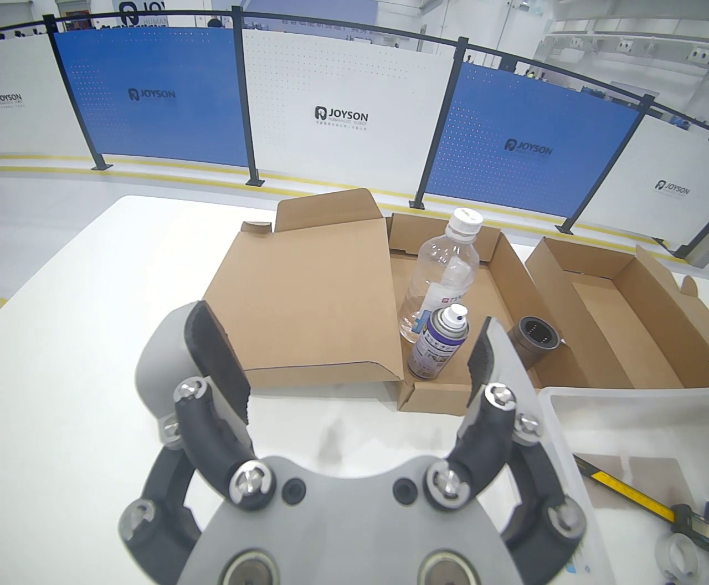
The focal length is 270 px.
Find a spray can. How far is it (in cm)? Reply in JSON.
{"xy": [441, 343], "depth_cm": 27.5}
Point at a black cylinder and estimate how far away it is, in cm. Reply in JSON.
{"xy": [534, 334], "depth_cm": 32.6}
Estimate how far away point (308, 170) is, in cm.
225.2
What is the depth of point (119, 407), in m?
0.269
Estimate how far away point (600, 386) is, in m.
0.329
